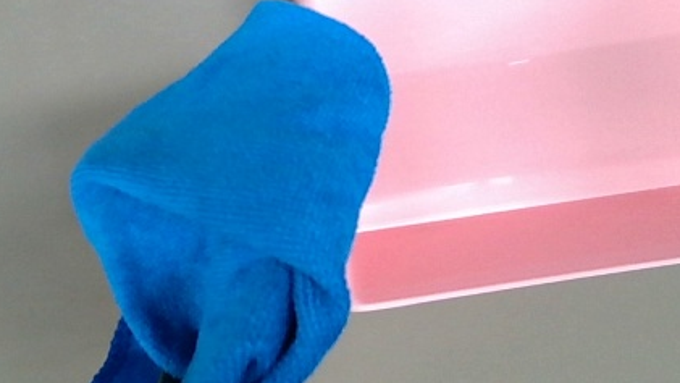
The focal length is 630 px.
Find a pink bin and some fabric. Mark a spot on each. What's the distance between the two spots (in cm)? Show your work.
Pink bin: at (564, 23), depth ~ 43.9 cm
Fabric: at (220, 197), depth ~ 12.2 cm
Gap across the image ~ 24.8 cm
Depth gap = 43.9 - 12.2 = 31.7 cm
Total distance = sqrt(gap across the image**2 + depth gap**2) = sqrt(24.8**2 + 31.7**2) = 40.2 cm
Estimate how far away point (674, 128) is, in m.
0.464
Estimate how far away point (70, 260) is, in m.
0.474
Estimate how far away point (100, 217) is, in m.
0.136
